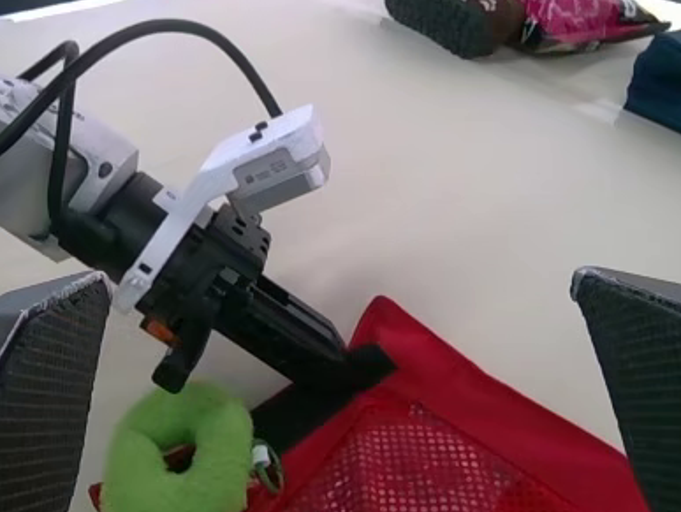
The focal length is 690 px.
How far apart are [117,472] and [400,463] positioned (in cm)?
11.3

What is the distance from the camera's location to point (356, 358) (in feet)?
1.042

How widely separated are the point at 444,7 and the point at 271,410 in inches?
17.94

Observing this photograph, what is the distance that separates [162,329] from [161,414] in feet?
0.112

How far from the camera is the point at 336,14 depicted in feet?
2.333

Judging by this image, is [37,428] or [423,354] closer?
[37,428]

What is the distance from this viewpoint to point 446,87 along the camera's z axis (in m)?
0.590

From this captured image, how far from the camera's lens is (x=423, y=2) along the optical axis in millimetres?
651

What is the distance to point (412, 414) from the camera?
30.3cm

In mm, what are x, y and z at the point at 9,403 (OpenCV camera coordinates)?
(-33, 15, 65)

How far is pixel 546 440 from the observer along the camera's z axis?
292mm

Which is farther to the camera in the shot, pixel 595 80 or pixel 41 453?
pixel 595 80

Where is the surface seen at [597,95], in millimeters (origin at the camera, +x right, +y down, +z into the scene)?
(213, -134, 596)

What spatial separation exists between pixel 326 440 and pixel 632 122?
15.81 inches

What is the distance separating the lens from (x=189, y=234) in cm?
27.3

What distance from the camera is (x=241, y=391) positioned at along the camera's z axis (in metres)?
0.310

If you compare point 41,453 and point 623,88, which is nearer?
point 41,453

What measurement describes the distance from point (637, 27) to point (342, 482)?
54.2 centimetres

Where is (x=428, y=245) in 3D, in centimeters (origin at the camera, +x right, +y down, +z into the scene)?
(4.9, -0.6, 40.1)

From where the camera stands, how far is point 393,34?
26.72 inches

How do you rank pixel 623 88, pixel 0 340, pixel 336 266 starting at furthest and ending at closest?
pixel 623 88 > pixel 336 266 > pixel 0 340

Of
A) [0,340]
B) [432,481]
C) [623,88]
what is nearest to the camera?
[0,340]

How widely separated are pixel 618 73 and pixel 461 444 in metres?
0.463
